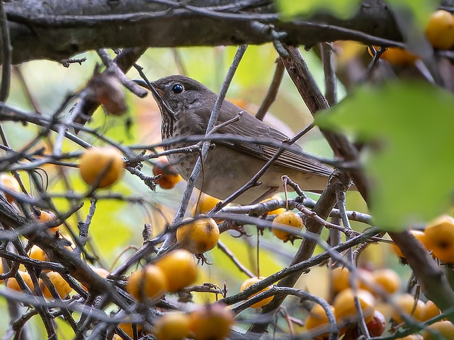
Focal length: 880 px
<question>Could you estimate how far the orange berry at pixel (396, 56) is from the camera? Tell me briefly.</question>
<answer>The distance from the camera to the orange berry at pixel (396, 56) is 360 millimeters.</answer>
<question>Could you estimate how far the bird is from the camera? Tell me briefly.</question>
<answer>The distance from the camera to the bird is 549 millimeters.</answer>
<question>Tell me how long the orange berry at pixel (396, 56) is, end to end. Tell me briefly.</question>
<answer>A ruler laid along the orange berry at pixel (396, 56) would read about 21 millimeters.</answer>
